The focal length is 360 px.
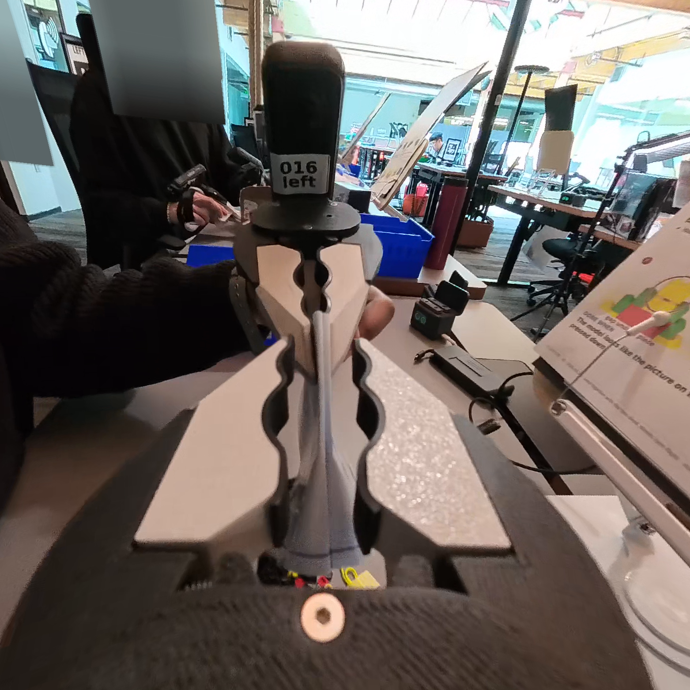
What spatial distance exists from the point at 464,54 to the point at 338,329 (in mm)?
6832

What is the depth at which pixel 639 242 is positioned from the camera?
180.3 cm

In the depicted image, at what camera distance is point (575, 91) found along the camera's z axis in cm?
226.4

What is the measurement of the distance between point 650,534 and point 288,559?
0.383m

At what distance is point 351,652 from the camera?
4.4 cm

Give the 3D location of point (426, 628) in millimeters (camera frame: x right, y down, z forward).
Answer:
(11, 39, 47)

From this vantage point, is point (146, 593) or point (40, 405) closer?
point (146, 593)

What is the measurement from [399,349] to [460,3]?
6795mm

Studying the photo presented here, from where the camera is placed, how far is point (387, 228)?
102.5 cm

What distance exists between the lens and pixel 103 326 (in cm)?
32.2

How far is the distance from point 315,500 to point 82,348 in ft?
1.012

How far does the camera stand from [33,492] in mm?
306

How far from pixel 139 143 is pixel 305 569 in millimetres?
1104

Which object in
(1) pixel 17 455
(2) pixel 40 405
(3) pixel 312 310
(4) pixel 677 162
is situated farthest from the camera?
(4) pixel 677 162

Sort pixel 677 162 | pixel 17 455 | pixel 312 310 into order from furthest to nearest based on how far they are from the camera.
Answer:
pixel 677 162 > pixel 17 455 > pixel 312 310

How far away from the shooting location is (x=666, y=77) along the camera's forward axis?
4968 mm

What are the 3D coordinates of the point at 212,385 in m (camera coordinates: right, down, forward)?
(-0.184, 0.057, 0.476)

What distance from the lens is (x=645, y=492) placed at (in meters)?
0.218

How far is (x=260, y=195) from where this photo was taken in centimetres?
98.0

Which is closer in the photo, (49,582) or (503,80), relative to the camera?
(49,582)

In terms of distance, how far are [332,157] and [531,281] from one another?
3466 millimetres

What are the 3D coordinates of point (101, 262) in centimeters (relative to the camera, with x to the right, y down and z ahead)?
(-72.7, -24.3, 103.7)

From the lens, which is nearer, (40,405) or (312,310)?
(312,310)
